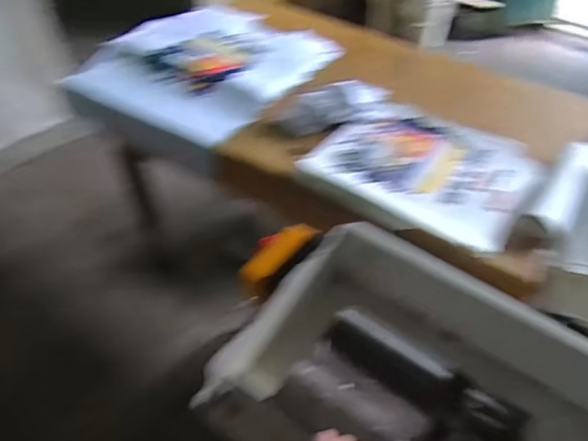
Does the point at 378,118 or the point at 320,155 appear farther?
the point at 378,118

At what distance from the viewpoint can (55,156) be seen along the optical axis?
2.385 metres

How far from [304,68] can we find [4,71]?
4.832ft

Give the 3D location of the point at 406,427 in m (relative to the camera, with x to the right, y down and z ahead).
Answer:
(0.312, 0.575, 1.371)

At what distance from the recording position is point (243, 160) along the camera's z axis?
110.6 centimetres

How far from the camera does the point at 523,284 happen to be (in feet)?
2.752

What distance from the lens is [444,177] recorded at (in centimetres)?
107.5

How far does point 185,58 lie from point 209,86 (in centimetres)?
14.1

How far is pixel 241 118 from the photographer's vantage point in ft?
3.936

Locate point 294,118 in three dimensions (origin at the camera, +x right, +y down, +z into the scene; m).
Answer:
(0.001, -0.243, 1.185)

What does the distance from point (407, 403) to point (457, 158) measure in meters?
0.724

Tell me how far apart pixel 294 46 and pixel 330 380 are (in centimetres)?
99.0

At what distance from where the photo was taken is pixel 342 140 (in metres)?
1.117

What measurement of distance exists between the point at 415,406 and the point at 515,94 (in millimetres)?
991

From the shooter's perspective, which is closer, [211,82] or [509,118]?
[211,82]

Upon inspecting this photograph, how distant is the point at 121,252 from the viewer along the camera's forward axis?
2100 mm

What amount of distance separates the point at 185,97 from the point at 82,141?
54.70 inches

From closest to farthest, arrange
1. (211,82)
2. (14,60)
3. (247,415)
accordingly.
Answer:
1. (247,415)
2. (211,82)
3. (14,60)

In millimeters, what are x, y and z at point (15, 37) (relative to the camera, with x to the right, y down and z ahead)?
(-1132, -746, 2112)

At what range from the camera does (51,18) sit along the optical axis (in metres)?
2.202

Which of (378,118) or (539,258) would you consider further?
(378,118)

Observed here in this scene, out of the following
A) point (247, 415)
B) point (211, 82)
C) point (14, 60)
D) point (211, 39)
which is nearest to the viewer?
point (247, 415)

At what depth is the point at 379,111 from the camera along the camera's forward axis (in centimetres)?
119.0
